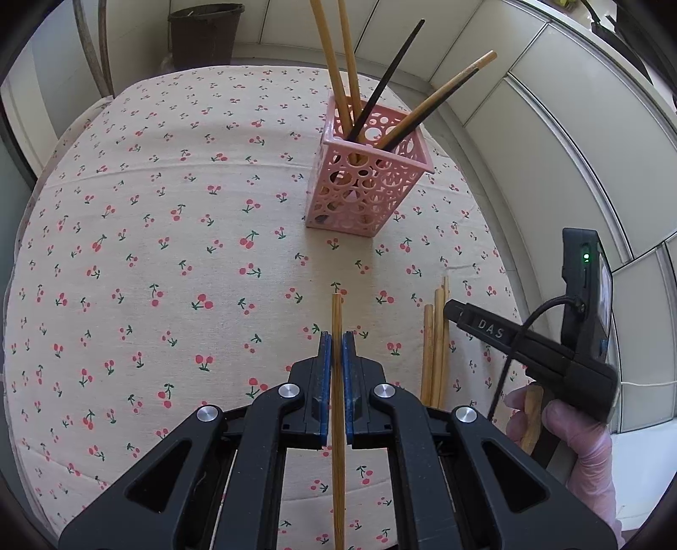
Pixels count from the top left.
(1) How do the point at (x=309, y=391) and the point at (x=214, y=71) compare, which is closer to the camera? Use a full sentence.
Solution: Of the point at (x=309, y=391) and the point at (x=214, y=71), nearest the camera position is the point at (x=309, y=391).
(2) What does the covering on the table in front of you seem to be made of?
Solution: It seems to be made of fabric.
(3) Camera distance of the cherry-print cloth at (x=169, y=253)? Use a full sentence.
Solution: The cherry-print cloth at (x=169, y=253) lies at roughly 18.4 centimetres from the camera.
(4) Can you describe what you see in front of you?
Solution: A table covered with a cherry-print cloth holds a perforated basket with several sticks standing in it, and a few more sticks lie on the cloth. My gripper's jaws are around one of the sticks. On the right, a gloved hand is holding another black gripper device.
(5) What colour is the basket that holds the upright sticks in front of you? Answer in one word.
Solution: Pink
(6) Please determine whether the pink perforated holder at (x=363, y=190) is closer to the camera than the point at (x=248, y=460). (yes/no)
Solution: no
